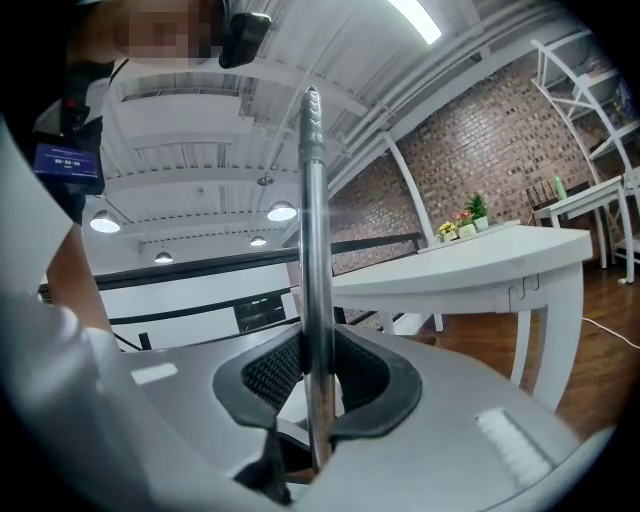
So how far away from us is the spot at (278, 205) in this picture?

2.25 meters

So how far away from us is the spot at (369, 123) in this picture?

1.70 meters

So how far away from us is the spot at (383, 140) in this picture?

1.89 meters

So how far away from us is the spot at (273, 316) in this picture?

5.47 meters

So how far away from us is the spot at (435, 310) in this picture?

0.19 meters

So how far away from us is the spot at (390, 231) in this picture?

2.18 meters

Tell me the distance from the camera to the spot at (199, 171).

1.96 meters

Compute the norm of the vector from the spot at (390, 231) to the spot at (273, 316).

5.20 meters

